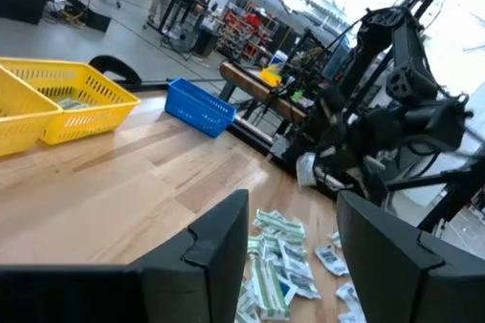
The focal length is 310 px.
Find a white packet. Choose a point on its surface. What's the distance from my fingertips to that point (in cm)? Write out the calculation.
Where the fingertips would meet: at (293, 208), depth ≈ 11.0 cm
White packet: at (334, 264), depth ≈ 49.1 cm
Ahead = object depth - fingertip depth = 49.1 - 11.0 = 38.1 cm
Right of the fingertips ≈ 10.0 cm
Down from the fingertips ≈ 15.6 cm
Distance = √(ahead² + right² + down²) = √(38.1² + 10.0² + 15.6²) = 42.4 cm
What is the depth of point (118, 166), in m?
0.402
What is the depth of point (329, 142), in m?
0.464
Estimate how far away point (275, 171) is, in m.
0.708
